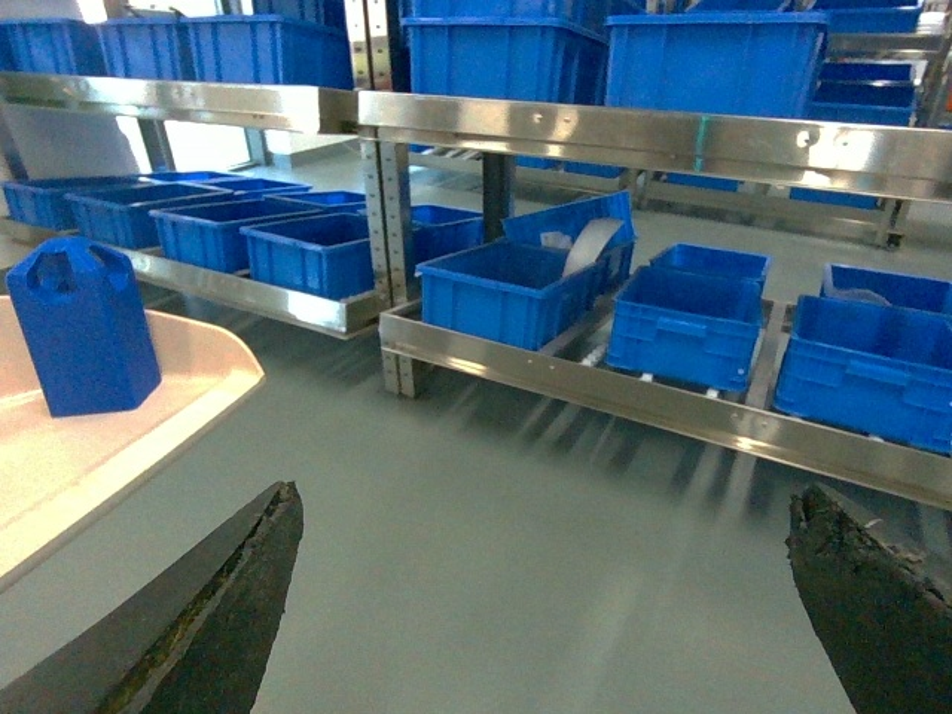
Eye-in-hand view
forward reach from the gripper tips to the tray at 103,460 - 13.3 cm
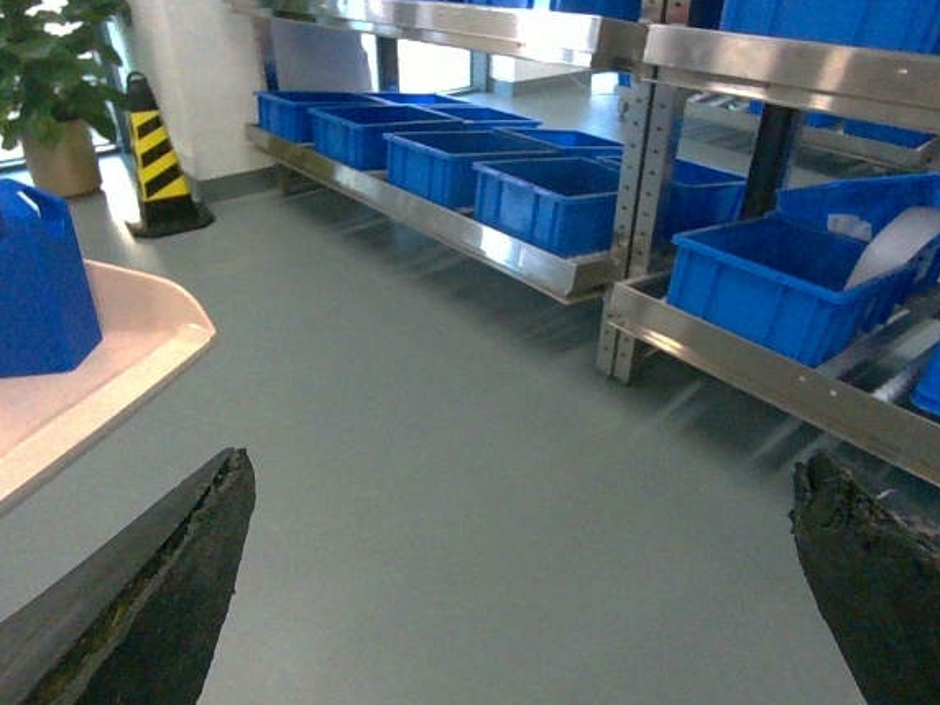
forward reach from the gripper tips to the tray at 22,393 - 15.5 cm
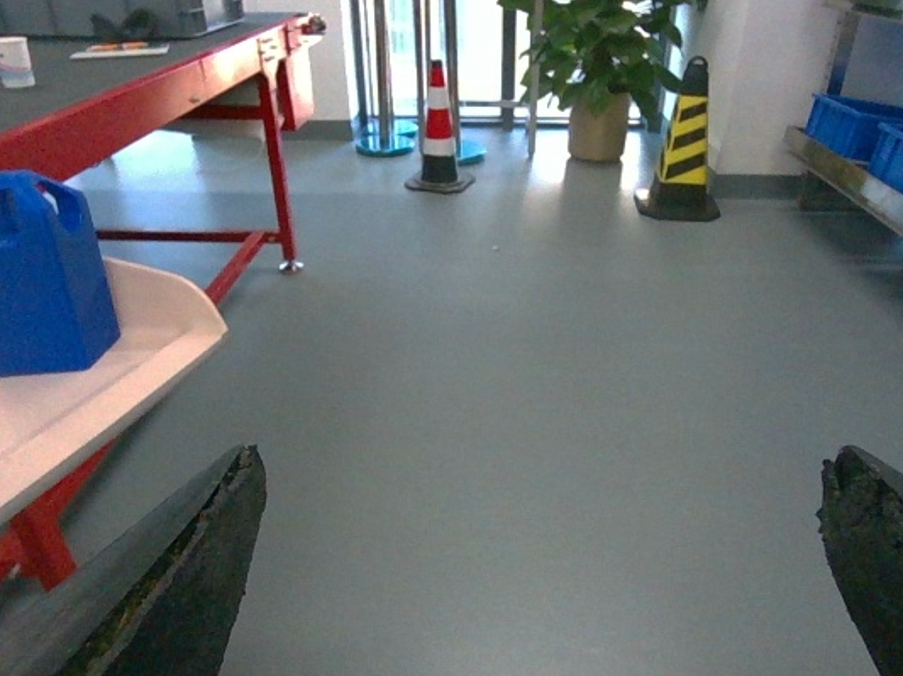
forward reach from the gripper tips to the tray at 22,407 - 14.5 cm
